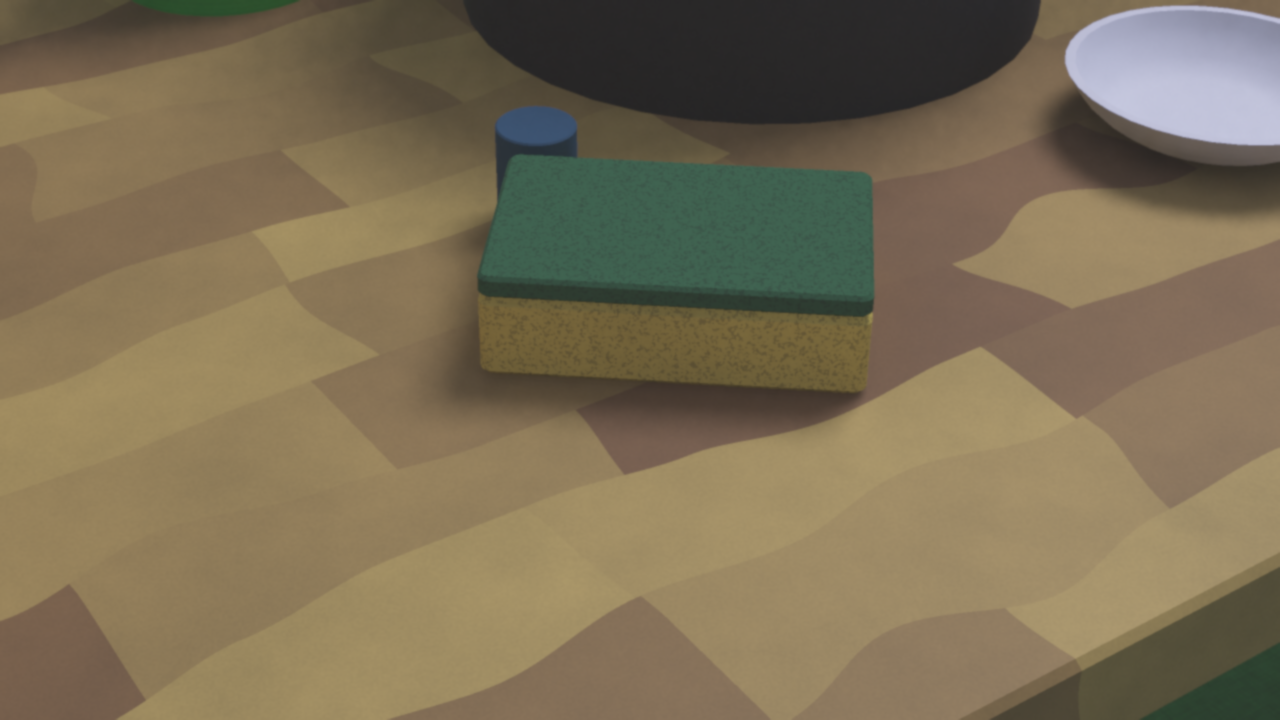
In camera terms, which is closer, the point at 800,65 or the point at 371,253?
the point at 371,253

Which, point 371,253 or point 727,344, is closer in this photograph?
point 727,344

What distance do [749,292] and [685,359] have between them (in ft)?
0.082

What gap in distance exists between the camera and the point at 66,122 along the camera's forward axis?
24.35 inches

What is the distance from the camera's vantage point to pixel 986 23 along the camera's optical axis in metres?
0.634

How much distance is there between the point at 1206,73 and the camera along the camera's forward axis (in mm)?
642

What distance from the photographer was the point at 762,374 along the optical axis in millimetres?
505

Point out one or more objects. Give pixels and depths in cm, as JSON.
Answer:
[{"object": "sponge", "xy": [679, 274], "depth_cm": 49.8}]

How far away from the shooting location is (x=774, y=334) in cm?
49.8

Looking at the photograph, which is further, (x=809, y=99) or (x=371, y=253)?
(x=809, y=99)

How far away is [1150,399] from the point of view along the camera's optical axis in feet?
1.664

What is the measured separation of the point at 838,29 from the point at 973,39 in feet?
0.169

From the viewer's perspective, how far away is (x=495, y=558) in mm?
455

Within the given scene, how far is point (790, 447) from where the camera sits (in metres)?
0.490

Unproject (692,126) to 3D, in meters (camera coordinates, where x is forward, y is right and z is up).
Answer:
(0.620, 0.016, 0.070)

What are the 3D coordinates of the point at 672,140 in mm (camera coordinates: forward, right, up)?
(613, 10, 65)

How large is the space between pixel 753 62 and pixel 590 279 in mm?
141

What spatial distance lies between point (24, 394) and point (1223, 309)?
305 mm
